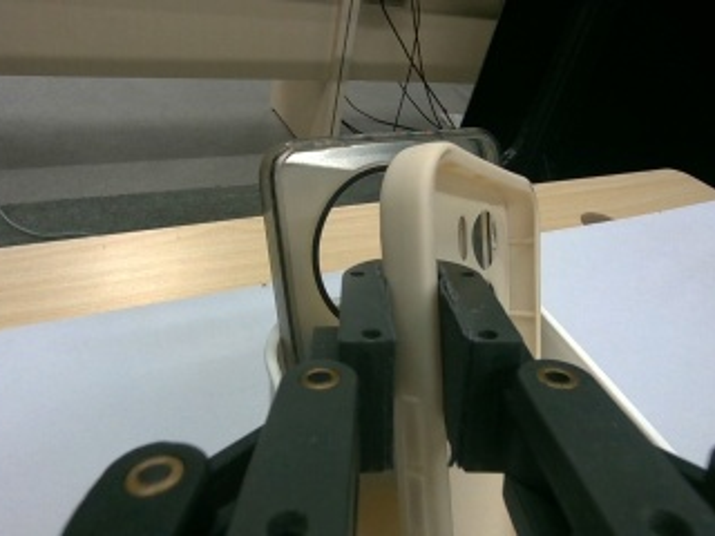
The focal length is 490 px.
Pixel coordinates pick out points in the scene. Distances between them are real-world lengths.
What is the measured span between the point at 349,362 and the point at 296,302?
48 mm

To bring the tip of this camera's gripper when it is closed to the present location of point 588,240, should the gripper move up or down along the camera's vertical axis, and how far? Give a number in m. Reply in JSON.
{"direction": "up", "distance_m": 0.031}

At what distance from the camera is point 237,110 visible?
2055 millimetres

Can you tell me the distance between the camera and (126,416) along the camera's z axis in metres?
0.219

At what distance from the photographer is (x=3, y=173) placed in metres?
1.469

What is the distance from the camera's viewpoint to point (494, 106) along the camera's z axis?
1435mm

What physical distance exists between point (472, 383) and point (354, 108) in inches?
84.98

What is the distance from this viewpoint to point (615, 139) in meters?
1.239

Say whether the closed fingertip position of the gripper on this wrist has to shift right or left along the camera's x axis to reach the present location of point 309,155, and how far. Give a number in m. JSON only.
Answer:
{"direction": "left", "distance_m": 0.025}

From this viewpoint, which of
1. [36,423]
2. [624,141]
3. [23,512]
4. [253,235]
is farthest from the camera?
[624,141]

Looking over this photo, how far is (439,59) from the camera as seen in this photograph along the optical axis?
1.613 metres

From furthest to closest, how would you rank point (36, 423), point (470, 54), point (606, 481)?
point (470, 54)
point (36, 423)
point (606, 481)

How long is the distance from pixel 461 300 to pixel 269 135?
1942mm

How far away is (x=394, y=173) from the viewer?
4.20 inches

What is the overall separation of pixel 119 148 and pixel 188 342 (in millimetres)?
1660

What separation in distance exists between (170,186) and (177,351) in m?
1.420

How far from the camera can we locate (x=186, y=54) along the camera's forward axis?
1367 millimetres

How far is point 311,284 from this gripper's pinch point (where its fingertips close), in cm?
2.8

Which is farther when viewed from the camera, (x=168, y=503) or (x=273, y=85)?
(x=273, y=85)

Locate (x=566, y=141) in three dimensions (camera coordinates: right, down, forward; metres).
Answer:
(0.602, -0.364, 1.378)

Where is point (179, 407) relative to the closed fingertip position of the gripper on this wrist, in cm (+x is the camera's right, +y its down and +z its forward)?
(-9.5, 5.7, 11.4)

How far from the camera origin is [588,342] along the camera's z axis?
12.11 inches

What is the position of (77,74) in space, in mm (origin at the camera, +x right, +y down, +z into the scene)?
(-750, -518, 1305)

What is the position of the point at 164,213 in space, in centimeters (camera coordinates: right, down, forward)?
(-56.7, -16.1, 143.4)

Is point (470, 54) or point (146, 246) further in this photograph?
point (470, 54)

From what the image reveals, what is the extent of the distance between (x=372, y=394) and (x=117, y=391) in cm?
19.1
